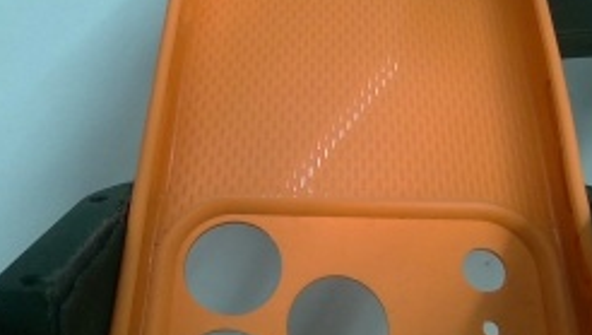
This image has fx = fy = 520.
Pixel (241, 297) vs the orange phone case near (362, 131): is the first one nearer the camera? no
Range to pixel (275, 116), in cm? 9.1 cm
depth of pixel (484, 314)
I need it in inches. 3.1 in
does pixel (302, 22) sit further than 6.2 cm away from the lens yes
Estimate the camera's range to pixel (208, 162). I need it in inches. 3.4 in
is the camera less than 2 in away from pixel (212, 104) no
